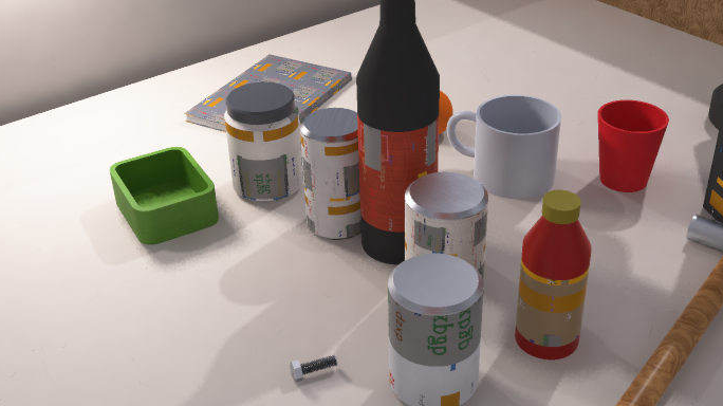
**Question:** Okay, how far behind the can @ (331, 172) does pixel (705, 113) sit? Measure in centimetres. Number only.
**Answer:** 25.0

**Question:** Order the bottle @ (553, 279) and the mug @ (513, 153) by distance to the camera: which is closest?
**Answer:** bottle

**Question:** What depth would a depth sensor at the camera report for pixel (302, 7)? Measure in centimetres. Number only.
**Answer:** 140.1

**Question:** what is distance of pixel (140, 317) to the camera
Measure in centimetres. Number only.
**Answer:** 84.9

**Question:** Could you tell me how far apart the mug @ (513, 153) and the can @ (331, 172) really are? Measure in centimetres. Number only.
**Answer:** 20.4

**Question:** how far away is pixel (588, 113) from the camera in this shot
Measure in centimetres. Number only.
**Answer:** 114.7

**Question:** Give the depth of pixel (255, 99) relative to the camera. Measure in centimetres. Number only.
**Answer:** 95.9

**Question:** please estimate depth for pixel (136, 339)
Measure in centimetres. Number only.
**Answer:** 82.4

